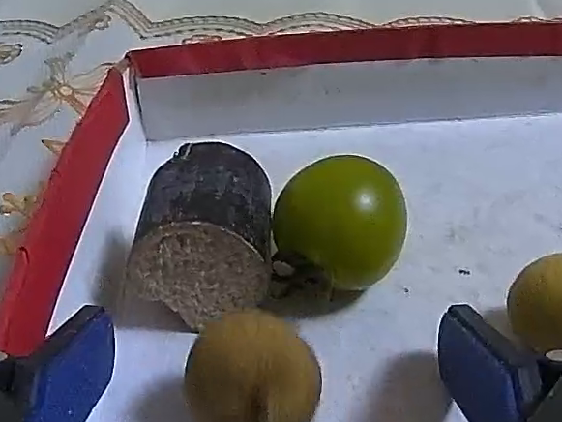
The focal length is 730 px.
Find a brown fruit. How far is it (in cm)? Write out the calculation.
Pixel: (249, 377)
Edges: (197, 339), (308, 421)
Span in the image = sqrt((308 - 197)^2 + (421 - 339)^2) = 138 px
Real span: about 2.8 cm
Distance = focal length * real span / span in the image = 730 * 2.8 / 138 = 14.8 cm
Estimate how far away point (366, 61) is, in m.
0.238
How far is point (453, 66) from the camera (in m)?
0.240
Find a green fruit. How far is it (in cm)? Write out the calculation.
Pixel: (340, 220)
Edges: (285, 185), (400, 251)
Span in the image = sqrt((400 - 285)^2 + (251 - 185)^2) = 133 px
Real span: about 3.3 cm
Distance = focal length * real span / span in the image = 730 * 3.3 / 133 = 18.1 cm
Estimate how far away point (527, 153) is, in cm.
22.9
